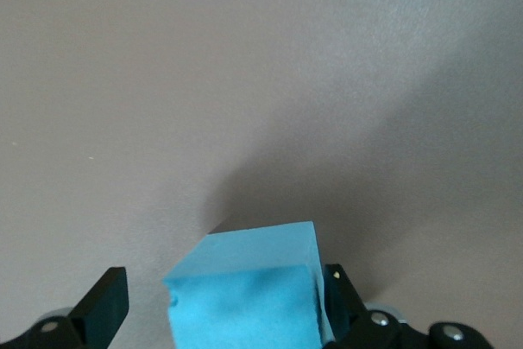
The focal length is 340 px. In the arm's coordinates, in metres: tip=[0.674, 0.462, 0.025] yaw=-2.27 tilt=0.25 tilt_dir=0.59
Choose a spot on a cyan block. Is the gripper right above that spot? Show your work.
Cyan block: pixel (250, 294)
Spot straight below the gripper: (226, 270)
Offset right in the image ≈ 0.020 m
Offset up in the image ≈ 0.006 m (measured parallel to the ground, though from here the point appears below the landing spot)
Image right, in the arm's axes = (cos(yaw), sin(yaw)) = (cos(-2.27), sin(-2.27)) = (-0.644, -0.765)
Image up, in the arm's axes = (-sin(yaw), cos(yaw)) = (0.765, -0.644)
Move = offset right × image right + offset up × image up = 0.020 × (-0.644, -0.765) + 0.006 × (0.765, -0.644) = (-0.008, -0.019) m
Goal = tip + move = (0.674, 0.462) + (-0.008, -0.019) = (0.666, 0.443) m
Distance to move = √((-0.008)² + (-0.019)²) = 0.021 m
Lined up (within 0.02 m)? 0.021 ≥ 0.02, so no
